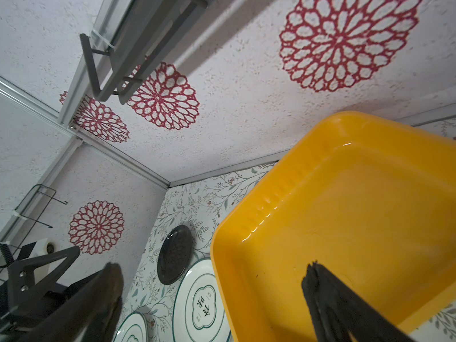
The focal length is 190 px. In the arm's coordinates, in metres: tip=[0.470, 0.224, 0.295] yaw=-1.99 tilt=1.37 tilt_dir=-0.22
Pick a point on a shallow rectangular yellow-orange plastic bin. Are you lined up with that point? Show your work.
Shallow rectangular yellow-orange plastic bin: pixel (374, 201)
Where the gripper would land if it went straight down: (367, 339)
Gap right in the picture: about 0.087 m
Gap up in the picture: about 0.142 m
Picture right, in the arm's axes = (cos(yaw), sin(yaw)) = (cos(-1.99), sin(-1.99)) = (-0.407, -0.913)
Picture up, in the arm's axes = (-sin(yaw), cos(yaw)) = (0.913, -0.407)
Move = gap right * picture right + gap up * picture up = 0.087 * (-0.407, -0.913) + 0.142 * (0.913, -0.407) = (0.094, -0.137) m
Target = tip + move = (0.470, 0.224) + (0.094, -0.137) = (0.564, 0.087) m
Length of the move = sqrt(0.094^2 + (-0.137)^2) = 0.166 m
Lined up (within 0.02 m)? 0.166 >= 0.02, so no
